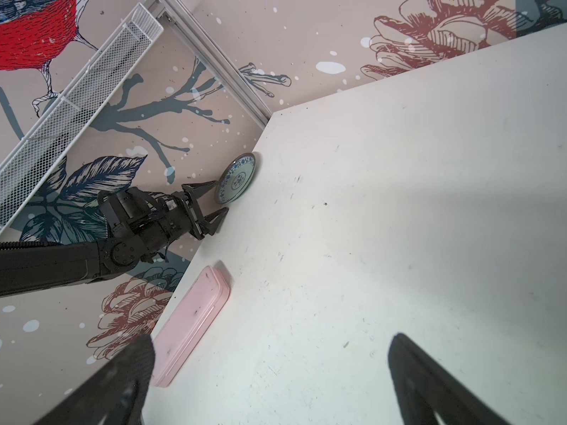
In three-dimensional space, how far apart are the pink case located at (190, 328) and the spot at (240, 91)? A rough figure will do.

Straight line: 573 millimetres.

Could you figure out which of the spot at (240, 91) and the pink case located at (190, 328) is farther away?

The spot at (240, 91) sits farther back.

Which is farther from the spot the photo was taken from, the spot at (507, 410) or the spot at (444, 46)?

The spot at (444, 46) is further.

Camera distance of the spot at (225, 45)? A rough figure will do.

Looks like 582 millimetres.

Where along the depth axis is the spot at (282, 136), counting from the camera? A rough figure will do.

Its depth is about 589 millimetres.

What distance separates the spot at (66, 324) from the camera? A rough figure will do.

I'd say 493 millimetres.

